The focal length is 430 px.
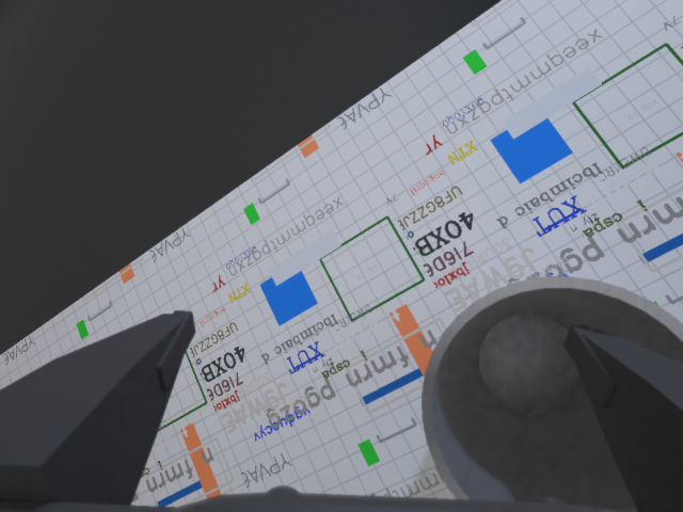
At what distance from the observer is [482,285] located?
215 millimetres

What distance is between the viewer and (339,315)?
238 mm

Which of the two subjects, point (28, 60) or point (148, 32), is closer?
point (148, 32)

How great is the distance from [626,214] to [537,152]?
5.0 cm

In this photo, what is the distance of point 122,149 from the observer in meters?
0.30

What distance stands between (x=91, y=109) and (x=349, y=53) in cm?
19.9

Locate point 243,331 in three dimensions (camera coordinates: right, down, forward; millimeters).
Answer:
(-59, 45, 256)

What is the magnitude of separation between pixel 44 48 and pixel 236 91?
0.19m

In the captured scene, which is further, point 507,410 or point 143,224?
point 143,224

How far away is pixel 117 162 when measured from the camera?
30.1cm

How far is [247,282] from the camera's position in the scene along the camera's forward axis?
0.26 metres

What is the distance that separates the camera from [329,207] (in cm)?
24.6

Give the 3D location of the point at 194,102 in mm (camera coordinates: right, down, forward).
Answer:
(-98, -102, 284)

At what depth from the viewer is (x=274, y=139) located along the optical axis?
0.26 metres

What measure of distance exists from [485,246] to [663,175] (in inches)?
3.28

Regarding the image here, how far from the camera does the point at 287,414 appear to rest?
0.796 feet

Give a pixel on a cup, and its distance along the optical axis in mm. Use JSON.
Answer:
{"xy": [531, 393], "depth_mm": 200}
